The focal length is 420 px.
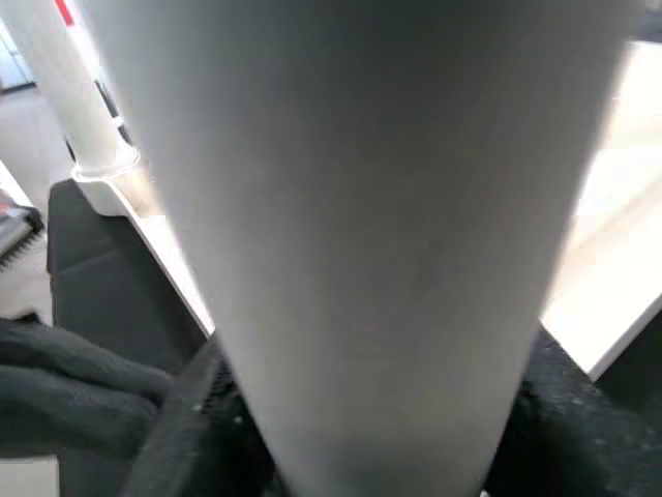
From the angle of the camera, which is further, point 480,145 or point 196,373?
point 196,373

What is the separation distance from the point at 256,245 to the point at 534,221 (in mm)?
30

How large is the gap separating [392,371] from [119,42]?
0.151 ft

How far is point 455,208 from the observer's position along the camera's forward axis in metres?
0.042

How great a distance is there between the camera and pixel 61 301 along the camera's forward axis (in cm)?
35.0

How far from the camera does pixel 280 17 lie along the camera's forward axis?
0.034 m

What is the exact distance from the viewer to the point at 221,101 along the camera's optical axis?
0.038m

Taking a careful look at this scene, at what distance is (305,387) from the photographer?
0.057 meters

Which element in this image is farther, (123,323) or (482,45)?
(123,323)

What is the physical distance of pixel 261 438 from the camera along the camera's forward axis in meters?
0.067

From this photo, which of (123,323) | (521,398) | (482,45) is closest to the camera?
(482,45)

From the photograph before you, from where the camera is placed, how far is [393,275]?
0.148ft

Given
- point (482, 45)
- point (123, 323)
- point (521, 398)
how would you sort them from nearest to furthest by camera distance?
1. point (482, 45)
2. point (521, 398)
3. point (123, 323)

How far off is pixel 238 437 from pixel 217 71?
53mm

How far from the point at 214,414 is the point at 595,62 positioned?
0.214 ft

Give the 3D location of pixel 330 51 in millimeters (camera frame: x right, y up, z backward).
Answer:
(0, 16, -35)

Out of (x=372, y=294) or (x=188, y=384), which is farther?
(x=188, y=384)

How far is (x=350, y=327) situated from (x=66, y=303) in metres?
0.373

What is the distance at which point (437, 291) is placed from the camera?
0.152 ft

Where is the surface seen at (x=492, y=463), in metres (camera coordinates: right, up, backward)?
(0.026, -0.035, -0.066)

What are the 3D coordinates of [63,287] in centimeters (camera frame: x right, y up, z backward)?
(-23.4, -3.8, -36.5)

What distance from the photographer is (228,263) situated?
49 mm
